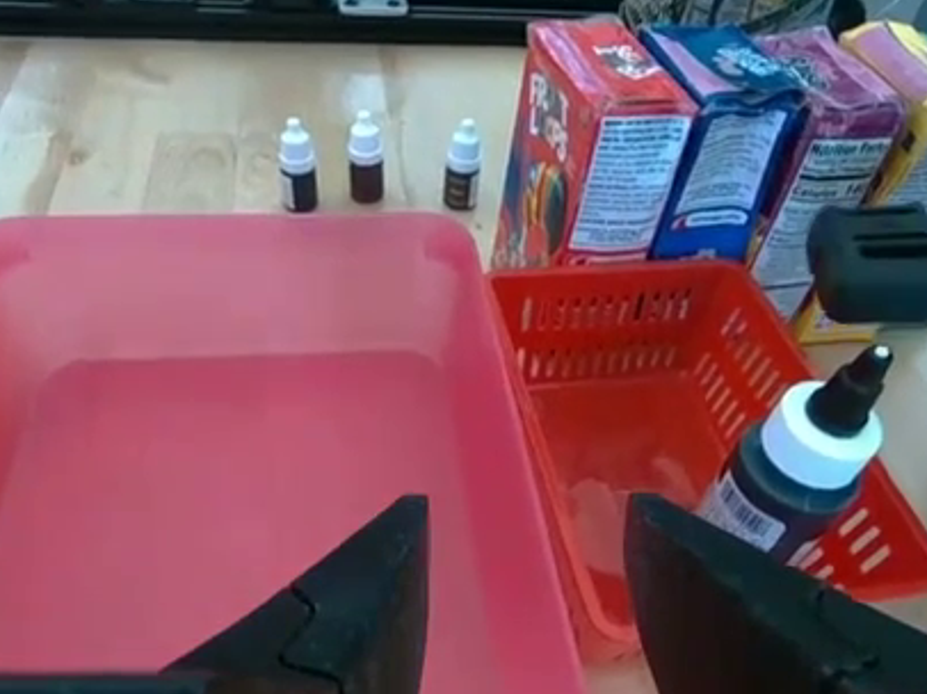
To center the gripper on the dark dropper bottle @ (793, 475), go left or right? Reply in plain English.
For alignment with the dark dropper bottle @ (793, 475), the direction of travel is right.
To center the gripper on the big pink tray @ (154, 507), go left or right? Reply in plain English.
For alignment with the big pink tray @ (154, 507), the direction of travel is left.
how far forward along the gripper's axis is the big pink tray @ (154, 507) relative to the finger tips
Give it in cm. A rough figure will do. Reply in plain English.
Counting only the direction the gripper points, the big pink tray @ (154, 507) is ahead of the jaw tips by 14 centimeters.
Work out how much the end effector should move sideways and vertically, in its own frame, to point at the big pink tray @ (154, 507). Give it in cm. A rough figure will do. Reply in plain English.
To line the gripper up with the big pink tray @ (154, 507) in its own frame, it should move 12 centimeters to the left and 8 centimeters down.
